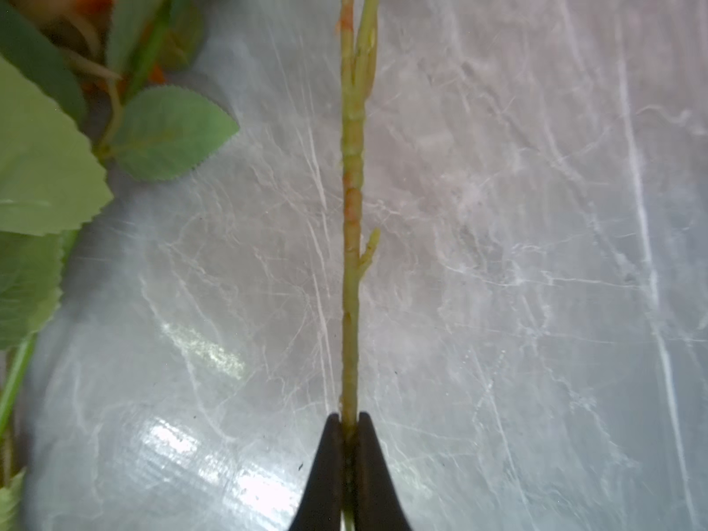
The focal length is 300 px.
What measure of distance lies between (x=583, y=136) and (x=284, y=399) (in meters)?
0.223

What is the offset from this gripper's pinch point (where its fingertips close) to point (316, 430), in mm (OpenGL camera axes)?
(-16, -28, -55)

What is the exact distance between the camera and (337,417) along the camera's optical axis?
91mm

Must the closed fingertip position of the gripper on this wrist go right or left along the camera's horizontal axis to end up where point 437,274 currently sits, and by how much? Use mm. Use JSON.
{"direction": "right", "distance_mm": 48}

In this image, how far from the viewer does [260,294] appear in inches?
5.72

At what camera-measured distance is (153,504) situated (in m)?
0.136

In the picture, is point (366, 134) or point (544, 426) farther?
point (544, 426)

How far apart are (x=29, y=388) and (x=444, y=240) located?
204 millimetres

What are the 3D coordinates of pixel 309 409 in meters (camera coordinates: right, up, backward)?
(-0.023, -0.067, -0.150)

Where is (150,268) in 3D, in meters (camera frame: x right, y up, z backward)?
(-0.094, -0.001, -0.136)

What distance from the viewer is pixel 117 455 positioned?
13.3 cm

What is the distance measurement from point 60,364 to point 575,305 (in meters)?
0.266

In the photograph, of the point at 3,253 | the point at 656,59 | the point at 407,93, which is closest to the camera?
the point at 3,253

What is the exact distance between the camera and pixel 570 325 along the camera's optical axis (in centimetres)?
17.9

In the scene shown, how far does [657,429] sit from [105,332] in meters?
0.314

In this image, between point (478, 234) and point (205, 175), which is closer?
point (205, 175)

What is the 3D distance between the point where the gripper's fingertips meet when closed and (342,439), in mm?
19

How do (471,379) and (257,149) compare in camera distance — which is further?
(471,379)

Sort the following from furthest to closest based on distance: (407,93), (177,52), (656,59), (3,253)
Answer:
(656,59) → (407,93) → (177,52) → (3,253)

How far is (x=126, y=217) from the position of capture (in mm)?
134

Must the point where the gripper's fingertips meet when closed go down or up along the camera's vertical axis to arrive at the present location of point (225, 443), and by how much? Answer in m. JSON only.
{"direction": "down", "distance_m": 0.030}

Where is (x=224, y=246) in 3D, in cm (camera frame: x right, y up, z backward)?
(-6.3, 0.9, -14.2)

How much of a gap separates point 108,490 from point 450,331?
0.580 ft

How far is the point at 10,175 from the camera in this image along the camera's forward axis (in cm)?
8.5

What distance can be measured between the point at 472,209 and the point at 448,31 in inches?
3.71

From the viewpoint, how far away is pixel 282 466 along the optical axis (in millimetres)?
147

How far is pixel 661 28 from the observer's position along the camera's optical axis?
194 mm
